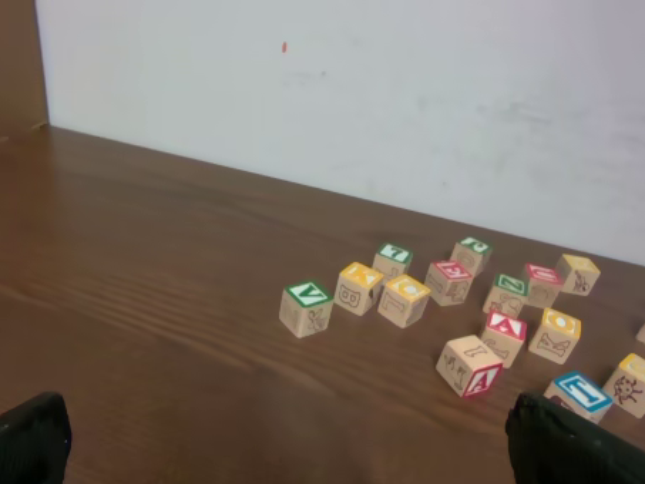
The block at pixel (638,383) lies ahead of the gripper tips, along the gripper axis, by 18.8cm.
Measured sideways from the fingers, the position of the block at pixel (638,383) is 25.7cm right.
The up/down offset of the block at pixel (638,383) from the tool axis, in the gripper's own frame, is 15.7cm down.
